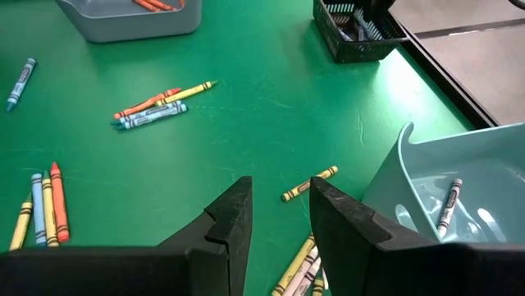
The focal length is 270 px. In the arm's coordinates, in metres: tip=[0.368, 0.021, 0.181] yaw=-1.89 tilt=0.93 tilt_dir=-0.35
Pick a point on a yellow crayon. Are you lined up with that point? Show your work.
Yellow crayon: at (329, 173)
Going straight down, the gripper lands at: (262, 266)
Error right in the picture ≈ 0.081 m
Error up in the picture ≈ 0.106 m
Picture right, in the arm's axes = (cos(yaw), sin(yaw)) = (cos(-1.89), sin(-1.89)) = (-0.314, -0.949)
Picture up, in the arm's axes = (-sin(yaw), cos(yaw)) = (0.949, -0.314)
Move = error right · picture right + error up · picture up = 0.081 · (-0.314, -0.949) + 0.106 · (0.949, -0.314) = (0.075, -0.110) m
Target = tip + move = (0.368, 0.021) + (0.075, -0.110) = (0.443, -0.089) m
Length of the move = √(0.075² + (-0.110)²) = 0.133 m
Lined up (within 0.02 m)? 0.133 ≥ 0.02, so no
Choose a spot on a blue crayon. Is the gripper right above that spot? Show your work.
Blue crayon: at (37, 177)
Going straight down, the gripper lands at: (262, 266)
Error right in the picture ≈ -0.242 m
Error up in the picture ≈ 0.080 m
Picture right, in the arm's axes = (cos(yaw), sin(yaw)) = (cos(-1.89), sin(-1.89)) = (-0.314, -0.949)
Picture up, in the arm's axes = (-sin(yaw), cos(yaw)) = (0.949, -0.314)
Move = error right · picture right + error up · picture up = -0.242 · (-0.314, -0.949) + 0.080 · (0.949, -0.314) = (0.152, 0.205) m
Target = tip + move = (0.368, 0.021) + (0.152, 0.205) = (0.520, 0.226) m
Length of the move = √(0.152² + 0.205²) = 0.255 m
Lined up (within 0.02 m)? 0.255 ≥ 0.02, so no
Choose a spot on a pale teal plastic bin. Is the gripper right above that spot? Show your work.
Pale teal plastic bin: at (478, 156)
Going straight down, the gripper lands at: (262, 266)
Error right in the picture ≈ 0.278 m
Error up in the picture ≈ 0.131 m
Picture right, in the arm's axes = (cos(yaw), sin(yaw)) = (cos(-1.89), sin(-1.89)) = (-0.314, -0.949)
Picture up, in the arm's axes = (-sin(yaw), cos(yaw)) = (0.949, -0.314)
Move = error right · picture right + error up · picture up = 0.278 · (-0.314, -0.949) + 0.131 · (0.949, -0.314) = (0.037, -0.305) m
Target = tip + move = (0.368, 0.021) + (0.037, -0.305) = (0.405, -0.284) m
Length of the move = √(0.037² + (-0.305)²) = 0.307 m
Lined up (within 0.02 m)? 0.307 ≥ 0.02, so no
